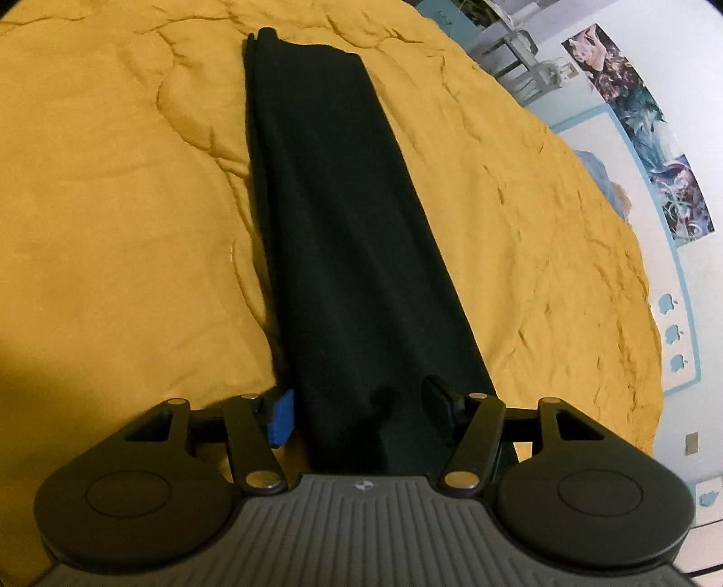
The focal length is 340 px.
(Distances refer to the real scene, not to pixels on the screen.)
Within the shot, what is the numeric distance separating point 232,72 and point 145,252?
0.438 feet

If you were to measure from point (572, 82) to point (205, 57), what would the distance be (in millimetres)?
1823

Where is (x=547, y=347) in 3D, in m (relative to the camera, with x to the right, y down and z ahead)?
(0.232, 0.057, 0.375)

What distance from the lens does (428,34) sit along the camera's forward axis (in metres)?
0.34

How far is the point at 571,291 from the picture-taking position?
0.54m

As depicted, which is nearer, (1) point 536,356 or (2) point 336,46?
(2) point 336,46

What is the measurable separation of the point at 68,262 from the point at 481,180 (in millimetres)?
370

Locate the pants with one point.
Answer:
(344, 235)

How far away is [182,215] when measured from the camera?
123mm

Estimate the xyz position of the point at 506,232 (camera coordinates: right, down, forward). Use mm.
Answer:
(165, -77, 355)

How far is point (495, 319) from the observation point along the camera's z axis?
28.7 centimetres

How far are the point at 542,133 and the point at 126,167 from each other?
0.84 metres

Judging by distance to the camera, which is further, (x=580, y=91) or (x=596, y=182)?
(x=580, y=91)

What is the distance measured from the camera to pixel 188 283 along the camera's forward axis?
11.8 centimetres

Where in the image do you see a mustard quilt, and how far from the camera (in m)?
[113,203], 0.103 m

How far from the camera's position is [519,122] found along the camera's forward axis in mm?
530

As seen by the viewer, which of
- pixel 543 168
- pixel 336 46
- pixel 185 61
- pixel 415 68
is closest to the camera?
pixel 185 61

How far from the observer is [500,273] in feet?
1.05

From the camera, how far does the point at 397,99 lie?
10.75 inches
